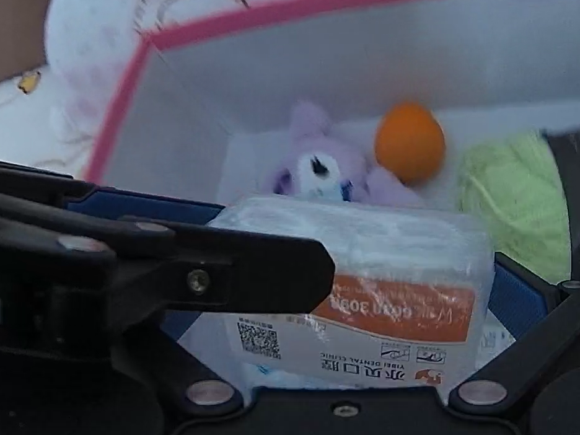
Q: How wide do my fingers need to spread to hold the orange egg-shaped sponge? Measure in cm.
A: 4.1 cm
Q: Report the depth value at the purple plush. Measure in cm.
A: 24.3 cm
